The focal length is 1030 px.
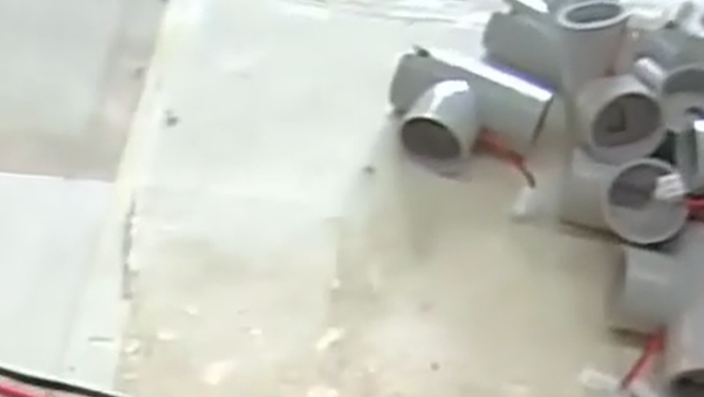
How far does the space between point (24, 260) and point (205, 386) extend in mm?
102

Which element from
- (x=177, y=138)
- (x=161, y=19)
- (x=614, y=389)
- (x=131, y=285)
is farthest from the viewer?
(x=161, y=19)

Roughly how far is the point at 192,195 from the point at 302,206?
0.05 metres

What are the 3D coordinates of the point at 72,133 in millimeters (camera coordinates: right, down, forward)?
(-136, -31, 497)

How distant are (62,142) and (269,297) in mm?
134

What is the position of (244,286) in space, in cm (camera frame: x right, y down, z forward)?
(-4.7, 3.8, 45.0)

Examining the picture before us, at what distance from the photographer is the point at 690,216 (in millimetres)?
438

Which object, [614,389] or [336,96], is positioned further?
[336,96]

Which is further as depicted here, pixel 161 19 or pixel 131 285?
pixel 161 19

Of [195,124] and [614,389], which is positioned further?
[195,124]

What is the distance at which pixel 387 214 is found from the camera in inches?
18.89

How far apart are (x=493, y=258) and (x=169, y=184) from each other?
15.4 cm

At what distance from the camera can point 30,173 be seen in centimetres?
48.3

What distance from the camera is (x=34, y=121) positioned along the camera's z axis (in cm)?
50.1

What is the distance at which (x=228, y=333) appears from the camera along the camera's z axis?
0.43 metres

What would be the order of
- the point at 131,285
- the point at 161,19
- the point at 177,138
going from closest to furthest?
the point at 131,285 < the point at 177,138 < the point at 161,19

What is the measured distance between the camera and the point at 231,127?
1.653ft

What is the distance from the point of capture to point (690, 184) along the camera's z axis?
1.437 feet

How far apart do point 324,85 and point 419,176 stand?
72mm

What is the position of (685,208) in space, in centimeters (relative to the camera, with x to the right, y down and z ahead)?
(14.2, 0.4, 43.8)

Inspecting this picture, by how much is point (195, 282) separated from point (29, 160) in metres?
0.11

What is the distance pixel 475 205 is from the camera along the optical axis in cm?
49.0

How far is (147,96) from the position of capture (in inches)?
20.27
